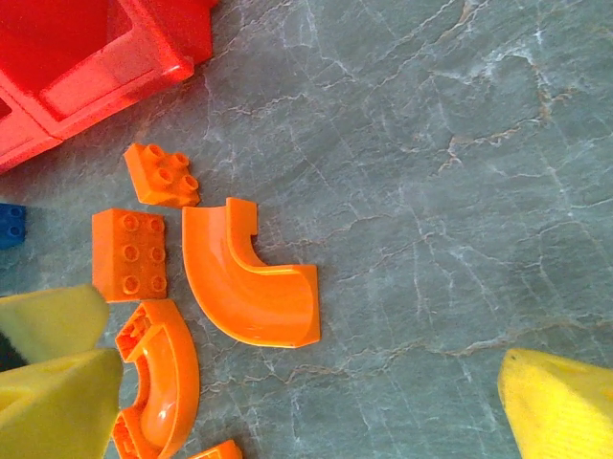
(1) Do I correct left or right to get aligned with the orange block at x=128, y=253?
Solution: Left!
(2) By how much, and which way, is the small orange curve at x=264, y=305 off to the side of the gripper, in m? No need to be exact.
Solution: 0.02 metres to the left.
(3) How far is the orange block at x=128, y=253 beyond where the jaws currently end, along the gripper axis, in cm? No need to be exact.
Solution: That'd be 10 centimetres.
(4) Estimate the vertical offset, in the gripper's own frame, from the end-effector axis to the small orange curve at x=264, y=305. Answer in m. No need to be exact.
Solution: Go 0.03 metres down.
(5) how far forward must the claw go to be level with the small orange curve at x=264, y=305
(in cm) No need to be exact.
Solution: I'd say 6 centimetres.
